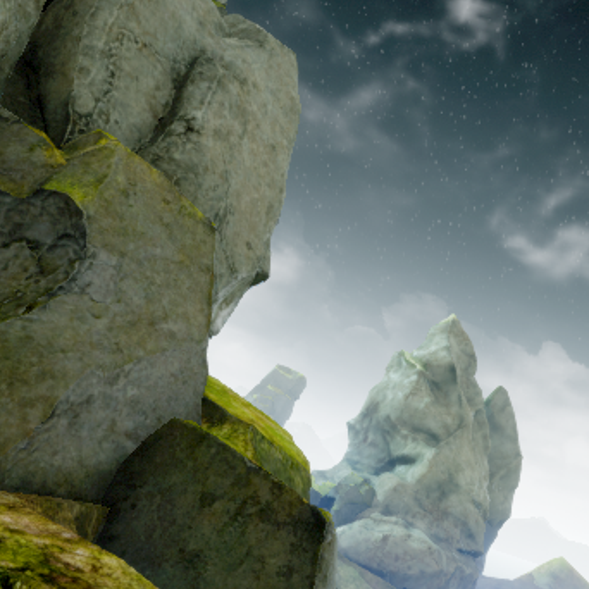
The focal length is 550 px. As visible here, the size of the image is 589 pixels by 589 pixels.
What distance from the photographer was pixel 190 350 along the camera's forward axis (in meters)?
10.8

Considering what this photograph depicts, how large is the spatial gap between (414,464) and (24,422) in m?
50.9

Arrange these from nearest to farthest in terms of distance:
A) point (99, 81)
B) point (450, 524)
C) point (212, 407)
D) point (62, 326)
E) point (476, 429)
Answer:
point (62, 326) → point (212, 407) → point (99, 81) → point (450, 524) → point (476, 429)

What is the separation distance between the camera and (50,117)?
44.8 feet

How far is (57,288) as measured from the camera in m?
9.36

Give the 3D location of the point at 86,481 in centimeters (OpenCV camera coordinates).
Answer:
(-317, 290, 881)

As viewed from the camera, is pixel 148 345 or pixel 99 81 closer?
pixel 148 345

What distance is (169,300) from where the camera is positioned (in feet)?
35.2

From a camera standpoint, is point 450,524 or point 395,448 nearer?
point 450,524

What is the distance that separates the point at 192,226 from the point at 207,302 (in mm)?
1708

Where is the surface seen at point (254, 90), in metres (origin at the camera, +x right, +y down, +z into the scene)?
(-1.21, -6.51, 17.80)

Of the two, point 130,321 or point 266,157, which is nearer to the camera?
point 130,321

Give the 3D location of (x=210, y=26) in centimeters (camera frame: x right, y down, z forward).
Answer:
(-245, -810, 1699)

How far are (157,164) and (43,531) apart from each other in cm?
1045

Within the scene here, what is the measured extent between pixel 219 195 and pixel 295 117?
18.9ft

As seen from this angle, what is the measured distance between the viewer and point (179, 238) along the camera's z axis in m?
11.5

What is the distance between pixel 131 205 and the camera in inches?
426

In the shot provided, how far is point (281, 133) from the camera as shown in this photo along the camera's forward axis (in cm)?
1938

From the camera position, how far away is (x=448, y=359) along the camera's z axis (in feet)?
198

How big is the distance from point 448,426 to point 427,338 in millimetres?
12562

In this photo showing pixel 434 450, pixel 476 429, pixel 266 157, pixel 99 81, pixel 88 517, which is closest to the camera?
pixel 88 517

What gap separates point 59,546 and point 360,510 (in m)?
47.3

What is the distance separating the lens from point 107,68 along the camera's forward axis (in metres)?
14.2
